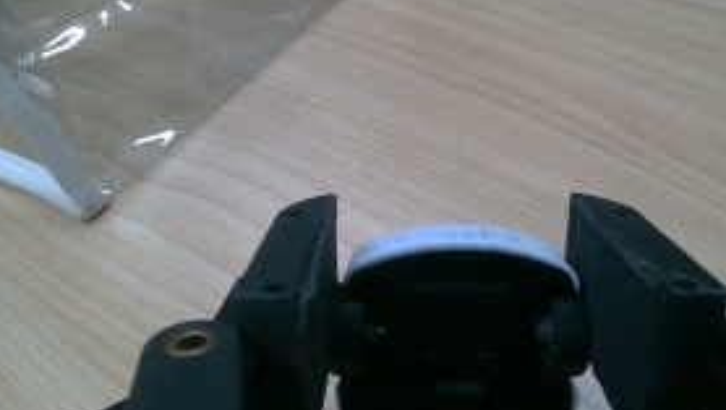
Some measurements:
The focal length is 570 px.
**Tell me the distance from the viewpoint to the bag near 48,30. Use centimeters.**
about 28 cm

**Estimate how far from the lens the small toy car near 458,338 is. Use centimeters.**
about 9 cm

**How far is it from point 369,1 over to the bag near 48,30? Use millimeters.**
about 155 mm

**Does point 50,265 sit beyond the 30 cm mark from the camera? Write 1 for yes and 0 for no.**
0

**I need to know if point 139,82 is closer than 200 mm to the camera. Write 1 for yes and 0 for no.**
0

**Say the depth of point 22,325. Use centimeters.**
about 18 cm

